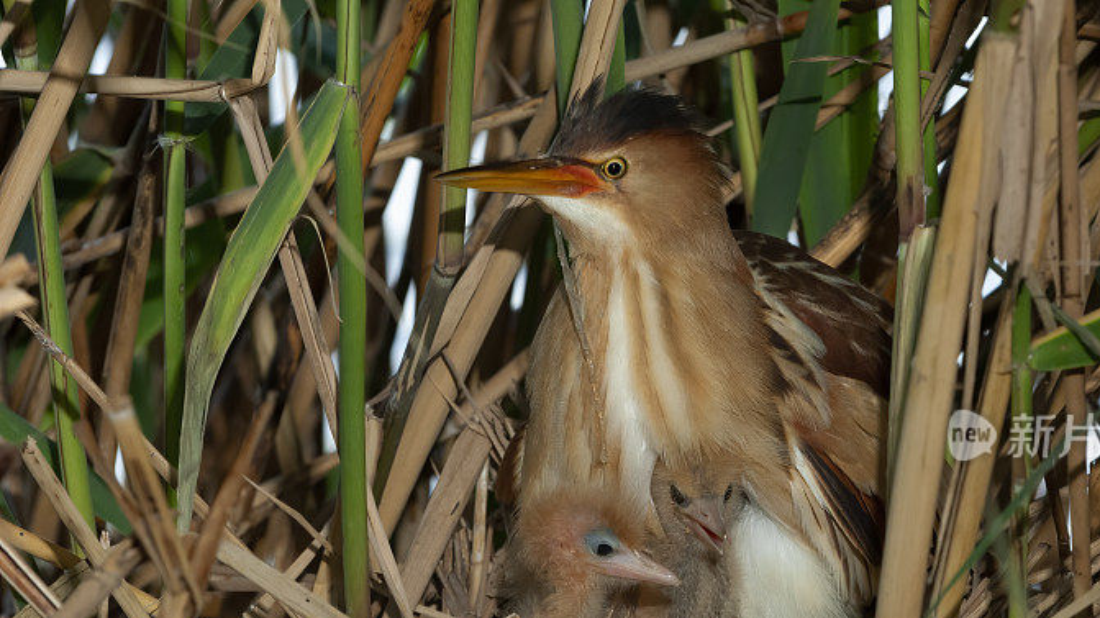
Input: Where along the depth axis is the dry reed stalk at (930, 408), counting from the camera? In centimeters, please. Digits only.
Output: 54.4
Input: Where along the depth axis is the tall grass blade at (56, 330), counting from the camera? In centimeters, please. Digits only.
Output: 64.5
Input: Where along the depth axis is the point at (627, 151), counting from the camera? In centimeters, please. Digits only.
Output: 70.4
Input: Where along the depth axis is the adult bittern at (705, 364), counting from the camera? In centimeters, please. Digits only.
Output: 72.5
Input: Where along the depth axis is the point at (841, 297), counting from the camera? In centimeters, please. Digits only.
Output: 76.8
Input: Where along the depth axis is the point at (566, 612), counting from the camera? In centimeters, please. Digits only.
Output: 72.4
